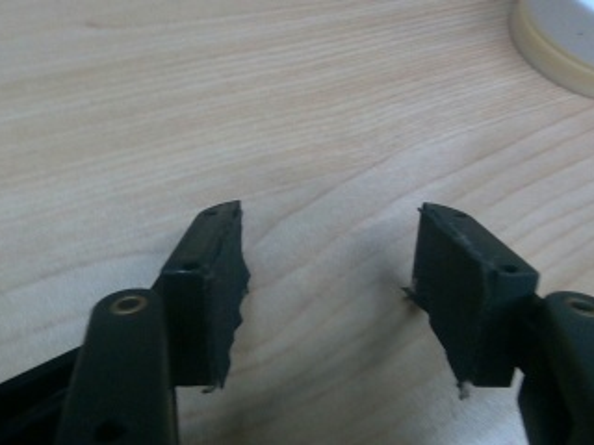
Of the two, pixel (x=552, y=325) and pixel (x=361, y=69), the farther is pixel (x=361, y=69).
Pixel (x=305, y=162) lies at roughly 0.129 m from the camera.
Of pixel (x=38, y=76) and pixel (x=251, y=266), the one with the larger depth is pixel (x=38, y=76).
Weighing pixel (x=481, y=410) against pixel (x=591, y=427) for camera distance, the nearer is pixel (x=591, y=427).
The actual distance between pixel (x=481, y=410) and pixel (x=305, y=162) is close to 0.084 m.
